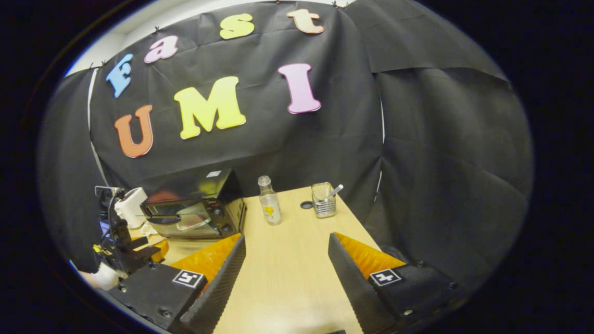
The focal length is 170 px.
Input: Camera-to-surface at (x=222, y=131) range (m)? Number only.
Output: 0.731
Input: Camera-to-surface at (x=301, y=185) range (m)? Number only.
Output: 0.900
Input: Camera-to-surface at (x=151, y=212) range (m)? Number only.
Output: 0.397
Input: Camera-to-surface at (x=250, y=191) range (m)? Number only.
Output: 0.855
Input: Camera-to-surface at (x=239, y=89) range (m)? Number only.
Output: 0.681
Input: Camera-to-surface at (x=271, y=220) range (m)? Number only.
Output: 0.530
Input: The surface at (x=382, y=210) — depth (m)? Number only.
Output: 0.965
